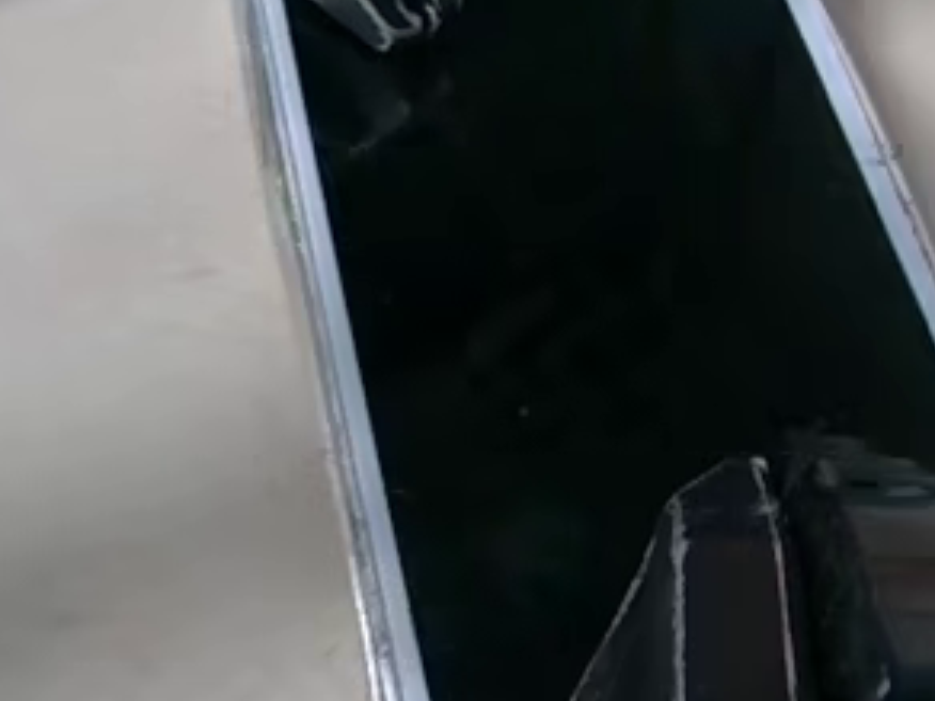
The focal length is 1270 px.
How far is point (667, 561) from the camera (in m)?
0.074
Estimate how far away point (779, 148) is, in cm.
11.5
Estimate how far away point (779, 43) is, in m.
0.120
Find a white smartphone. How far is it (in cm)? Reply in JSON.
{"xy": [603, 244], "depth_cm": 11.2}
